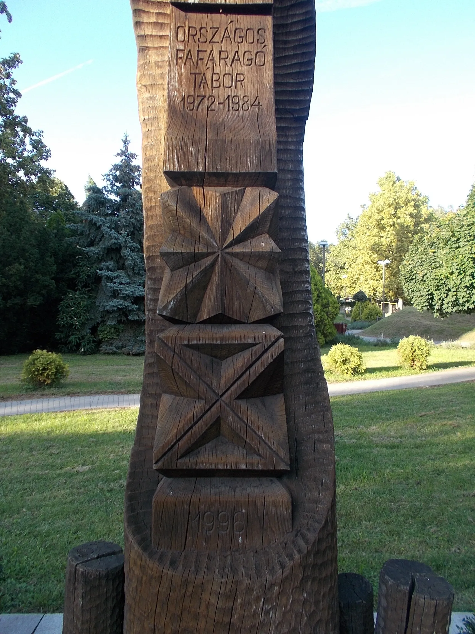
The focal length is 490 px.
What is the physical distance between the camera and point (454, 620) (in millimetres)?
2588

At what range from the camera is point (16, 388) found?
10.4m

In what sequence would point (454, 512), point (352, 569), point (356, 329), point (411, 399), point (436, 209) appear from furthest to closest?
point (436, 209)
point (356, 329)
point (411, 399)
point (454, 512)
point (352, 569)

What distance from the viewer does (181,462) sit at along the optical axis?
147 cm

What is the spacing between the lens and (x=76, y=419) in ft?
24.6

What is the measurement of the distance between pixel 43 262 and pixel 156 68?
16.9m

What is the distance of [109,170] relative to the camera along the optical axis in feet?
57.4

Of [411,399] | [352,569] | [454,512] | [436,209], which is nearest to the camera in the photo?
[352,569]

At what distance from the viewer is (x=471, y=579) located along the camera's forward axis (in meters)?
3.01

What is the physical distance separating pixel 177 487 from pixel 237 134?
1.13 m

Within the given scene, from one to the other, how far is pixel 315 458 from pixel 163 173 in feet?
3.54

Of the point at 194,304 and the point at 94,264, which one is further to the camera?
the point at 94,264

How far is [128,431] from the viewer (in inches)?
265

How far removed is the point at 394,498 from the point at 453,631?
1.78 m

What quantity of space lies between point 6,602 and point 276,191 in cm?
279

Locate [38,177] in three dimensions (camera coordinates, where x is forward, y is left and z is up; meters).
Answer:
(15.60, 6.37, 4.46)

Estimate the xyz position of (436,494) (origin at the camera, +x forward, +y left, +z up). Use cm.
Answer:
(435, -177, -158)

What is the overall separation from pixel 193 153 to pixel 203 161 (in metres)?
0.04

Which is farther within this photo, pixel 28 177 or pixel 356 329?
pixel 356 329

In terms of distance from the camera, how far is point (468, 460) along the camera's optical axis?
17.2 feet

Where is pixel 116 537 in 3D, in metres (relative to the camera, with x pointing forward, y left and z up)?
(3.60, 0.89, -1.62)

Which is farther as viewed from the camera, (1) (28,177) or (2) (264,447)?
(1) (28,177)

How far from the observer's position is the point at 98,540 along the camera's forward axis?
2006 mm
